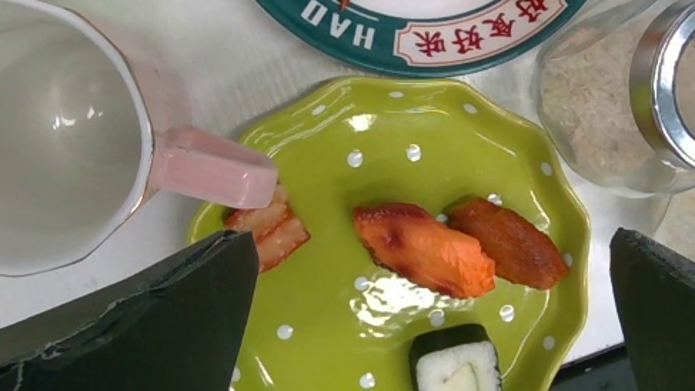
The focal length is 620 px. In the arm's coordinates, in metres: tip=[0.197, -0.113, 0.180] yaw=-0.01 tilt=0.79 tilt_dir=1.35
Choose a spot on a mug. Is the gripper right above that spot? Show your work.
Mug: at (10, 133)
Going straight down, the gripper lands at: (369, 171)
Offset right in the picture ~ -0.142 m
Offset up in the picture ~ 0.022 m
Picture right, in the arm's axes = (cos(yaw), sin(yaw)) = (cos(-0.01), sin(-0.01)) = (1.000, -0.010)
Picture up, in the arm's axes = (-sin(yaw), cos(yaw)) = (0.010, 1.000)
Move = offset right * picture right + offset up * picture up = -0.142 * (1.000, -0.010) + 0.022 * (0.010, 1.000) = (-0.142, 0.023) m
Goal = tip + move = (0.197, -0.113) + (-0.142, 0.023) = (0.055, -0.090) m
Length of the move = sqrt((-0.142)**2 + 0.023**2) = 0.144 m
Lined up (within 0.02 m)? 0.144 >= 0.02, so no
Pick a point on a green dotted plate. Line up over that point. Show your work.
Green dotted plate: at (384, 140)
Going straight down, the gripper lands at: (369, 171)
Offset right in the picture ~ 0.008 m
Offset up in the picture ~ 0.015 m
Picture right, in the arm's axes = (cos(yaw), sin(yaw)) = (cos(-0.01), sin(-0.01)) = (1.000, -0.010)
Picture up, in the arm's axes = (-sin(yaw), cos(yaw)) = (0.010, 1.000)
Move = offset right * picture right + offset up * picture up = 0.008 * (1.000, -0.010) + 0.015 * (0.010, 1.000) = (0.008, 0.015) m
Goal = tip + move = (0.197, -0.113) + (0.008, 0.015) = (0.205, -0.098) m
Length of the move = sqrt(0.008**2 + 0.015**2) = 0.017 m
Lined up before moving (within 0.02 m)? 0.017 < 0.02, so yes
